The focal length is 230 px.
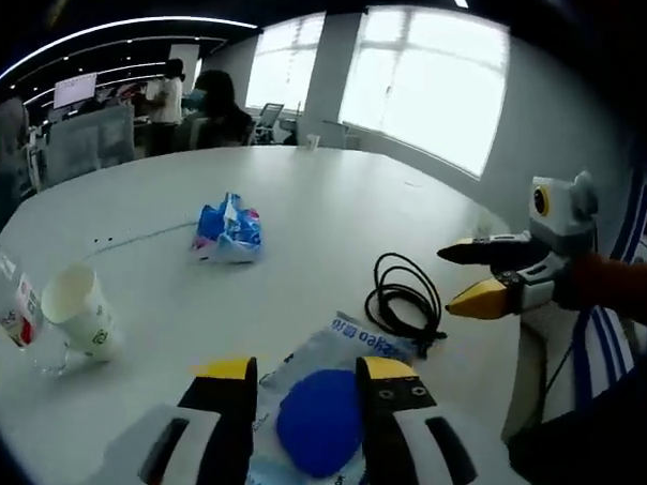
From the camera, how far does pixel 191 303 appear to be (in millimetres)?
229

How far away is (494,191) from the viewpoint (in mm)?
1624

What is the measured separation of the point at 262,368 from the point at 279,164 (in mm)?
697

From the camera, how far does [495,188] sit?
161.1 cm

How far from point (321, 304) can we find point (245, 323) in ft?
0.32

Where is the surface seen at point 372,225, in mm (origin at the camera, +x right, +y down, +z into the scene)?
(107, -38, 491)

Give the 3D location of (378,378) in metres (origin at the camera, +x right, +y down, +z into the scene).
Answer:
(0.024, 0.057, 0.081)

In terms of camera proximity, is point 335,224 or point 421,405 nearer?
point 421,405

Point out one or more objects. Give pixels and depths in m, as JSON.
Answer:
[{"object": "blue-and-white packet", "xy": [322, 413], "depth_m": 0.152}]

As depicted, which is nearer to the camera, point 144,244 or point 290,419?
point 290,419

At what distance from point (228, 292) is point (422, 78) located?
2.72m

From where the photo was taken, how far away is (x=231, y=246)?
0.29 m

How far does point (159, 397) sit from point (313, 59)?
3.97 metres

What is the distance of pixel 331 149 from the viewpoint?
1206 mm

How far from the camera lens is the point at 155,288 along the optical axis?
0.23 m

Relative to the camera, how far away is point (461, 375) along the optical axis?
0.690ft

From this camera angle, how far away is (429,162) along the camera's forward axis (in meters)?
2.07

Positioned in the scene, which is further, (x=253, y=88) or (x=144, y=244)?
(x=253, y=88)
